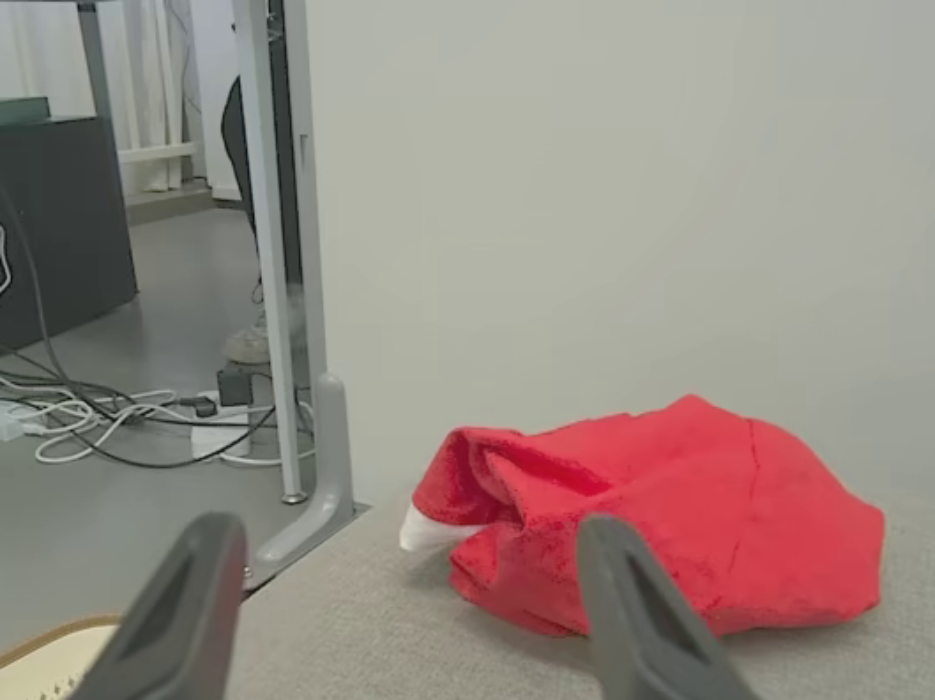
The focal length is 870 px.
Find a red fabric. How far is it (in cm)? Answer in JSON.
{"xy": [700, 474], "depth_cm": 33.8}
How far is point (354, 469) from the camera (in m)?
1.11
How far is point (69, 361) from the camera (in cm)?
194.7
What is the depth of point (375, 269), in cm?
96.3
